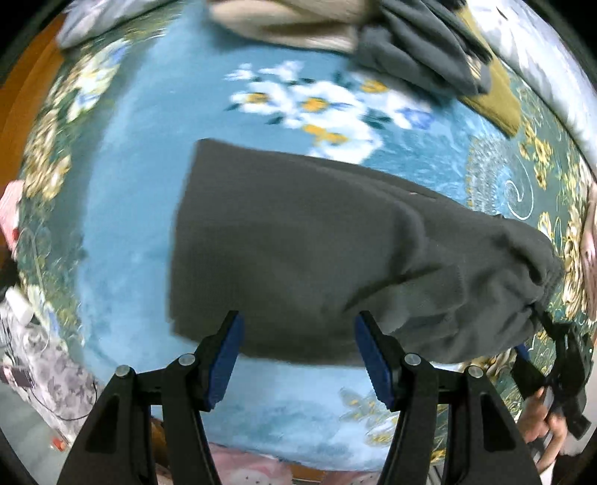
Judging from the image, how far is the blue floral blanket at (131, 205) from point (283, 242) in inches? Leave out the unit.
7.0
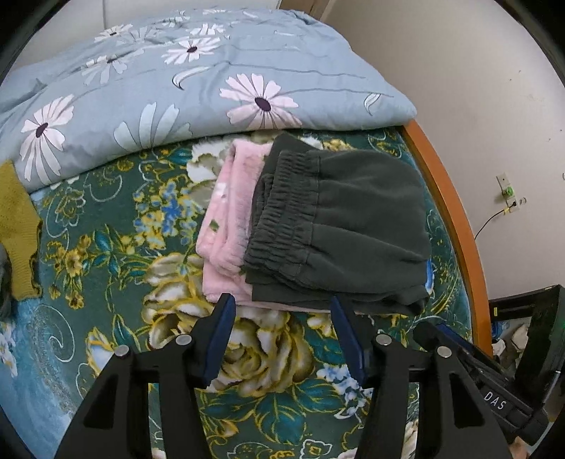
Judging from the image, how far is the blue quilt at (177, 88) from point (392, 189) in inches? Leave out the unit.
14.1
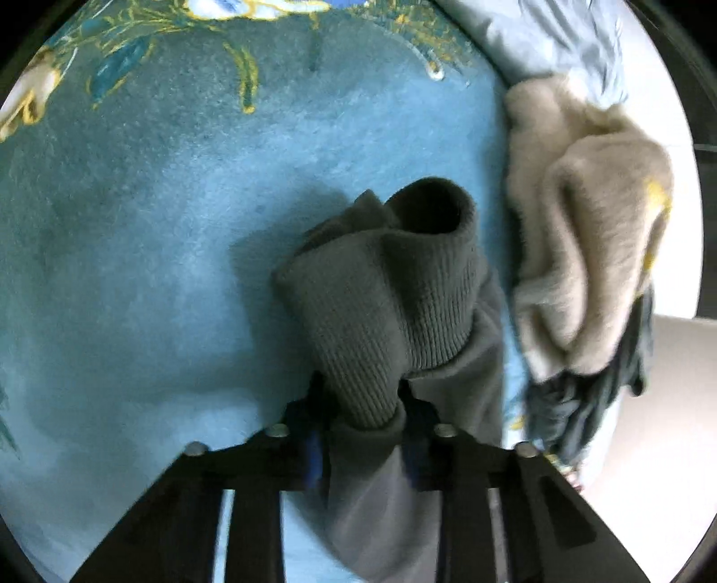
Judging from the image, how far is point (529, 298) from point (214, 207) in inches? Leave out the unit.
8.9
